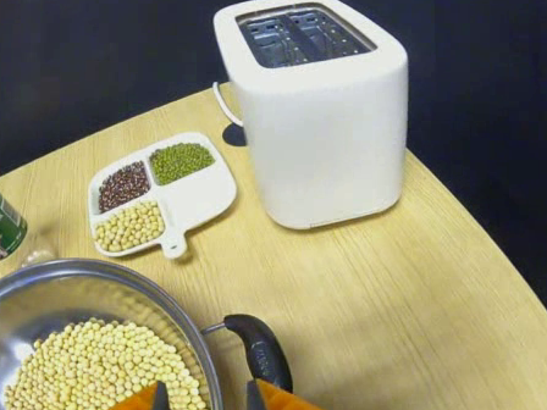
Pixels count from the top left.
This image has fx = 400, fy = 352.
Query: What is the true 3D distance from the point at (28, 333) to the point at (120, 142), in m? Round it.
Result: 0.33m.
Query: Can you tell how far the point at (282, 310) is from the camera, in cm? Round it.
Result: 28cm.
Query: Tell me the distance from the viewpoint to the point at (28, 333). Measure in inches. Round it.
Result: 10in.
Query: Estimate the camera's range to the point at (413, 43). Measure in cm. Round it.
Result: 65cm.
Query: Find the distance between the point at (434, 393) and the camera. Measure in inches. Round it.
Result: 8in.
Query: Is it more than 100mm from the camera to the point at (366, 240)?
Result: Yes.
